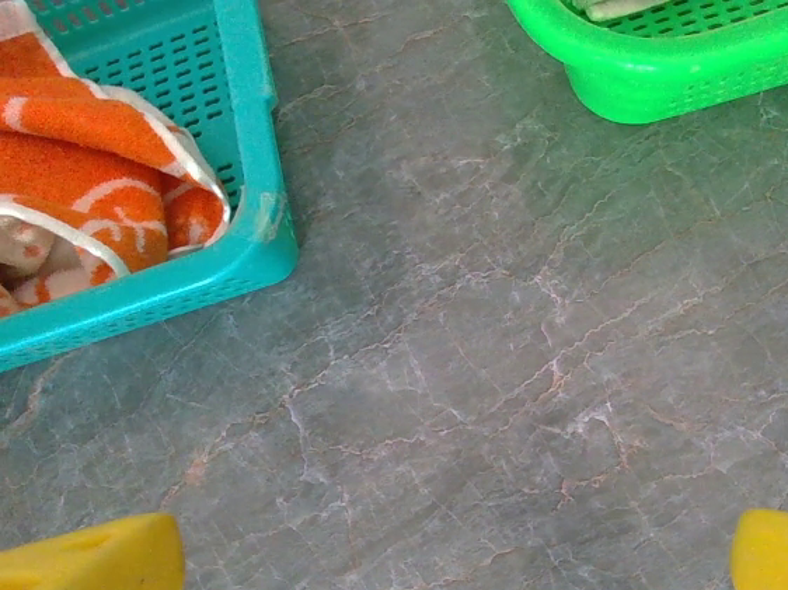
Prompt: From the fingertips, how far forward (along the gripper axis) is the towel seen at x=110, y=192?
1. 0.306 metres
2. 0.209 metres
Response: 2.

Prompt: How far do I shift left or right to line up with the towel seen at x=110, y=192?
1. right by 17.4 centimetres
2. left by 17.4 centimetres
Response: 2.

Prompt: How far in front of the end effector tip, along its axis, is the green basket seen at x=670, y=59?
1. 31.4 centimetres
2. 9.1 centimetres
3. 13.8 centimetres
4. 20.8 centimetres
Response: 3.

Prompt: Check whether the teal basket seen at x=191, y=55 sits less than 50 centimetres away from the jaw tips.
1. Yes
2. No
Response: 1.

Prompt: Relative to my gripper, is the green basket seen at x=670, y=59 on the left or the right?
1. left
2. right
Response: 2.

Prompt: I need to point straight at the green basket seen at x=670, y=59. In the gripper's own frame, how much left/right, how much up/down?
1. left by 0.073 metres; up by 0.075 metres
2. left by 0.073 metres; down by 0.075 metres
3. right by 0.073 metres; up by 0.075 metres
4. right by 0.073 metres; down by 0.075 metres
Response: 3.

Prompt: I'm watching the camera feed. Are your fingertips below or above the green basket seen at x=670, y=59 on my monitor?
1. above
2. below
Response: 2.

